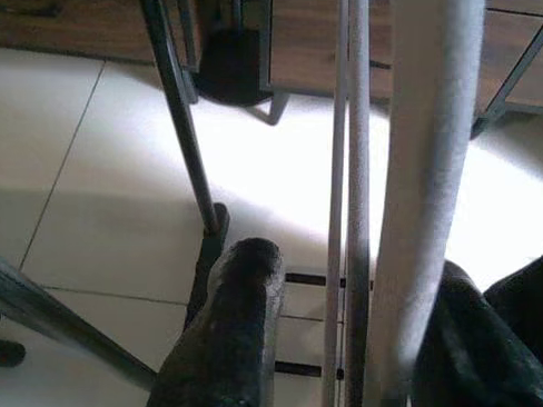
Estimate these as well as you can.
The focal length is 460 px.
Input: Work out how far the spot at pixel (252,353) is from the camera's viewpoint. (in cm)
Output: 6.2 cm.
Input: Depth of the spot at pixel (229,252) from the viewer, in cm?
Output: 9.8 cm.
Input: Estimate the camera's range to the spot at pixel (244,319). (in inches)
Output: 2.6 in.
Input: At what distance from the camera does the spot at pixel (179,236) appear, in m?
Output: 0.874 m.
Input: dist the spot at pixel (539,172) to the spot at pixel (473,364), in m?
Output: 1.063 m.
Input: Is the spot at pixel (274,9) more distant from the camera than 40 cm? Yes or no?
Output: Yes.
